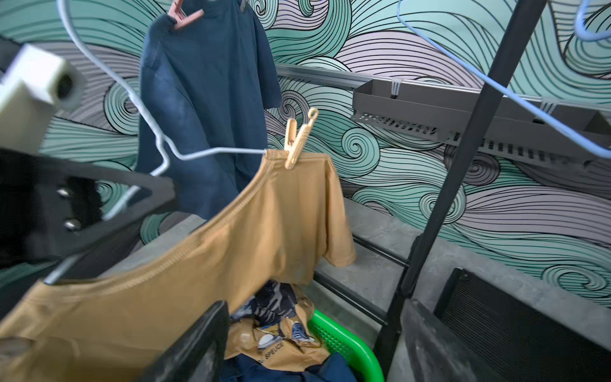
[request] Facing the camera, which way do I nudge the pink clothespin @ (183, 20) so it gets nearer the tan clothespin @ (293, 142), my right or left?
[reply] left
[request] To help someone find the tan clothespin @ (293, 142), should I tell them to look left of the pink clothespin @ (183, 20) in the image?
[reply] no
